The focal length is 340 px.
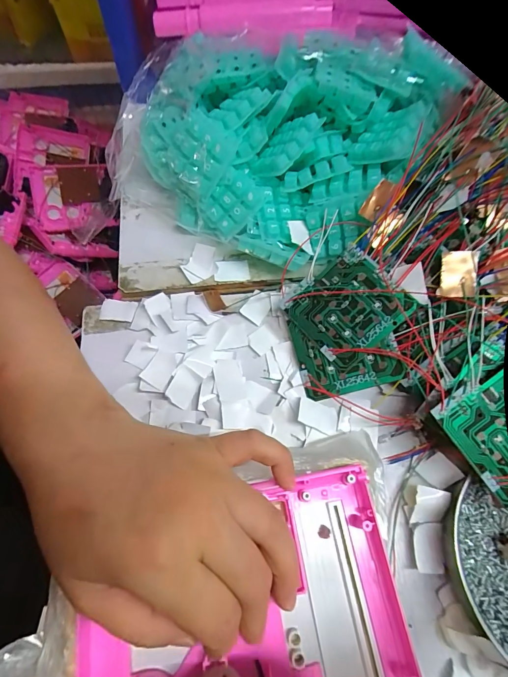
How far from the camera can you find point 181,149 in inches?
10.95

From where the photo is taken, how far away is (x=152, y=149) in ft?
0.968

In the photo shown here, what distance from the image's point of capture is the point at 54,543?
0.487ft

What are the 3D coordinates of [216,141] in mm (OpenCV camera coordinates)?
(-29, -150, 259)

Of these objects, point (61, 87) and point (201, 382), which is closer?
point (201, 382)

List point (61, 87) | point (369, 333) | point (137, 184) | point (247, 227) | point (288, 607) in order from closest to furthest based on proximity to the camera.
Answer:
point (288, 607) < point (369, 333) < point (247, 227) < point (137, 184) < point (61, 87)

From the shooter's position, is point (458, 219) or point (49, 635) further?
point (458, 219)

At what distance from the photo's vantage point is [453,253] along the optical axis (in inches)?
8.89

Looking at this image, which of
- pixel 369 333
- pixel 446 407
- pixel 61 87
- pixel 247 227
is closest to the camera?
pixel 446 407

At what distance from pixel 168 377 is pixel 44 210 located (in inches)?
23.99

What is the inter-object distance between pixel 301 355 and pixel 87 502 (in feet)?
0.563

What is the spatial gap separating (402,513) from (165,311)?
0.751 feet

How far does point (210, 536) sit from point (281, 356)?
153mm

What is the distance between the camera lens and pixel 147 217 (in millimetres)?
313

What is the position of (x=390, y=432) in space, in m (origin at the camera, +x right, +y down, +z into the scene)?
(0.102, 0.070, 0.254)

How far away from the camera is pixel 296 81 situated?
0.271 metres

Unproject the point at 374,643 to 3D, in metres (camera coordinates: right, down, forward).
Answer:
(0.065, 0.164, 0.182)

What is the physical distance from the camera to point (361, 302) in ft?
0.818

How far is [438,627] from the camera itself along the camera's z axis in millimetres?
208

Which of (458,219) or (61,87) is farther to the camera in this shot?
(61,87)

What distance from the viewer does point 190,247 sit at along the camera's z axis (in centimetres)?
29.4

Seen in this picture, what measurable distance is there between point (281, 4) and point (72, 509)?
0.438 meters

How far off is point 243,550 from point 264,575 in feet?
0.056
